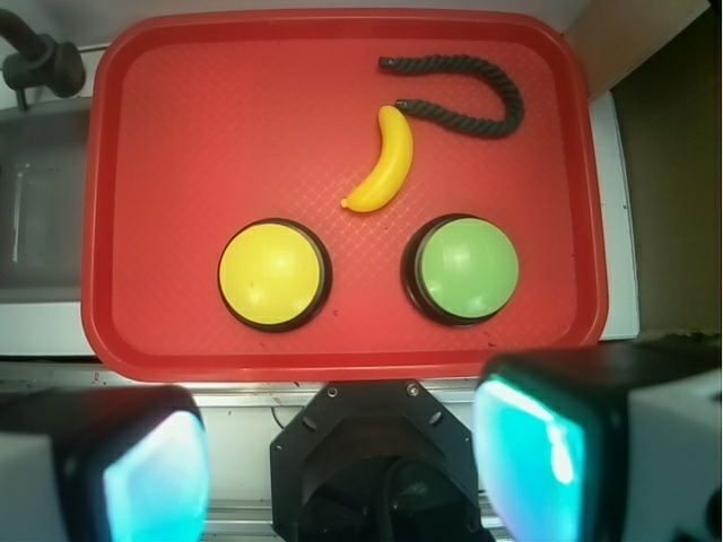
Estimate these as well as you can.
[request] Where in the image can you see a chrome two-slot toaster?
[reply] I'd need a view that shows the chrome two-slot toaster, and this one doesn't.
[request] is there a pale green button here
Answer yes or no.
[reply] Yes
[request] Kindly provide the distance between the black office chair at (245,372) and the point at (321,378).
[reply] I can't tell, because I don't see any black office chair.
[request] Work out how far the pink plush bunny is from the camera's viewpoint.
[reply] This image doesn't seem to have a pink plush bunny in it.
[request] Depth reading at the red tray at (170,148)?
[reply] 12.1 in
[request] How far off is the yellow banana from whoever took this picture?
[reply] 11.4 in
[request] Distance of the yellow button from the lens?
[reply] 10.6 in
